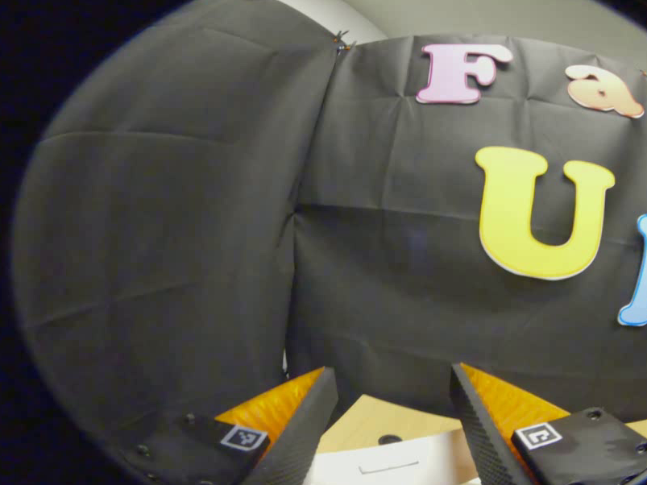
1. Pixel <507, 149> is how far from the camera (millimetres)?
477 mm
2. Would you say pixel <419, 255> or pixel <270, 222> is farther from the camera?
pixel <270, 222>
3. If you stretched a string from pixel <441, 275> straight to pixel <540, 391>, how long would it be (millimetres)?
458 mm
